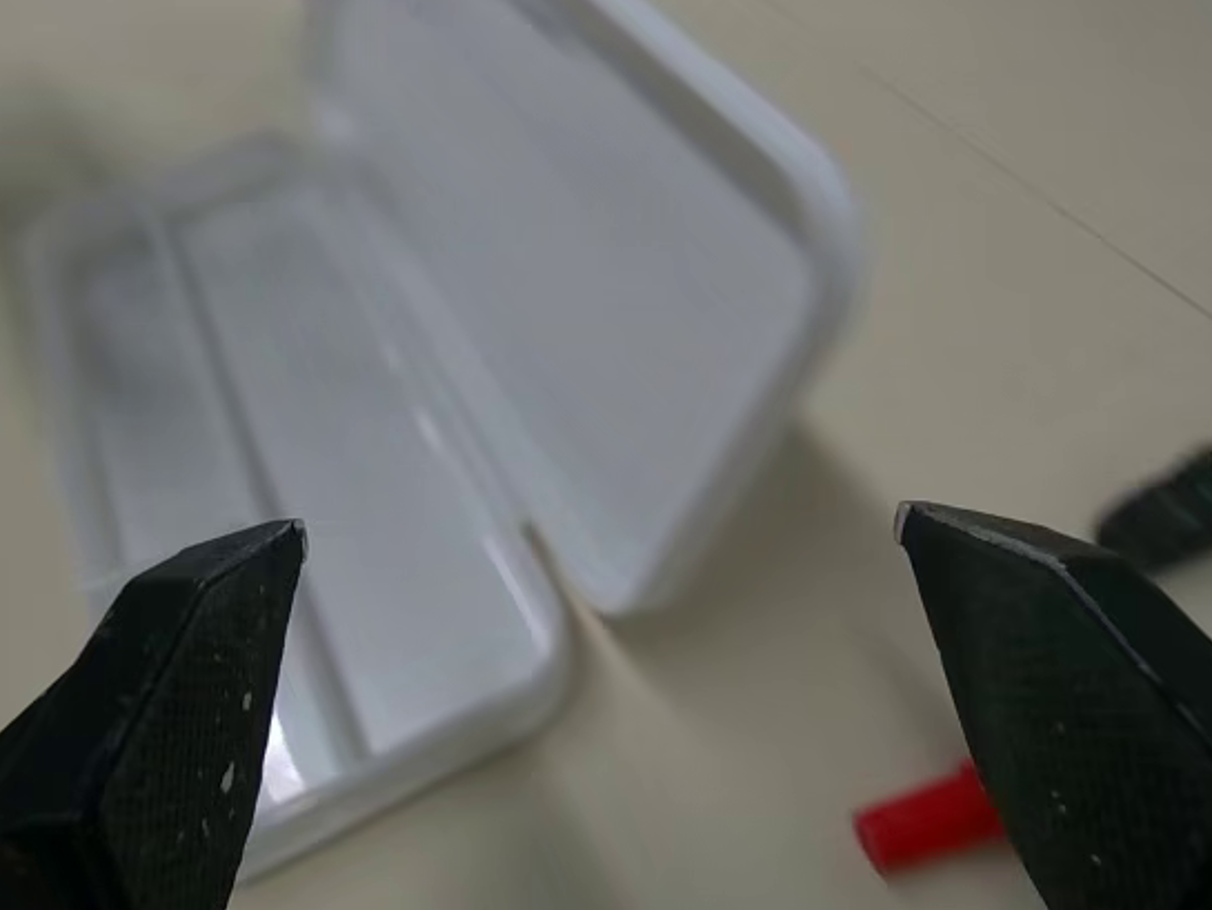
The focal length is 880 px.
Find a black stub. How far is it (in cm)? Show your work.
Pixel: (1177, 508)
Edge pixels: (1162, 475), (1195, 558)
Apparent size = √((1195 - 1162)² + (558 - 475)²) = 89 px
True size ≈ 1.9 cm
Depth = focal length × true size / apparent size = 880 × 1.9 / 89 = 18.8 cm
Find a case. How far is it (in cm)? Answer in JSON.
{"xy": [379, 477], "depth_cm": 22.1}
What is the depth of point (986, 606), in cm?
8.4
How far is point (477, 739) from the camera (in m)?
0.18
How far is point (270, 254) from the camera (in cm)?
27.4
